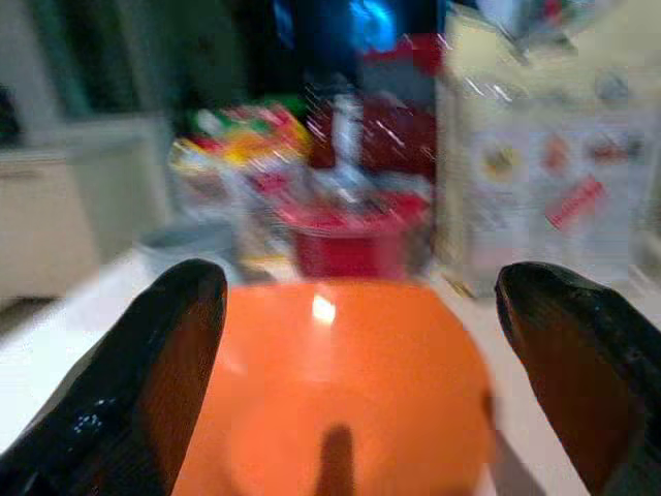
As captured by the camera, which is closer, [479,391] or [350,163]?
[479,391]

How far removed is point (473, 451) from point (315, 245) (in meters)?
0.202

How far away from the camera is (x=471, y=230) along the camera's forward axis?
326 millimetres

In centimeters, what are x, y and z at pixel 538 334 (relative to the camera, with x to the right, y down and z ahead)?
(4.2, 1.9, 8.5)

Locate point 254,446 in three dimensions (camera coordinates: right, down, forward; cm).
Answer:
(-4.1, 10.9, 22.3)

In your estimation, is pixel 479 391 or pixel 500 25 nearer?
pixel 479 391

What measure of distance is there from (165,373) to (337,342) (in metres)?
0.210

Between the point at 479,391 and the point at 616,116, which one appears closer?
the point at 479,391

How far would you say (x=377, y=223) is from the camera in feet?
1.044

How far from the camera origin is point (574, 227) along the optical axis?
313 millimetres

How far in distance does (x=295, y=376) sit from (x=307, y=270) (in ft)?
0.361

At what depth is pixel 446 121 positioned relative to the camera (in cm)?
33.9

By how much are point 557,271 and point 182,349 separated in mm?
74

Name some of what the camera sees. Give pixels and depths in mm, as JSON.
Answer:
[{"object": "bowl", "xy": [341, 402], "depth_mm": 247}]

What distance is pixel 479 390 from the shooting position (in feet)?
0.616

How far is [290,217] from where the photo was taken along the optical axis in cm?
35.7

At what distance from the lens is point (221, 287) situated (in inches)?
3.82

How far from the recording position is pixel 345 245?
32.5cm
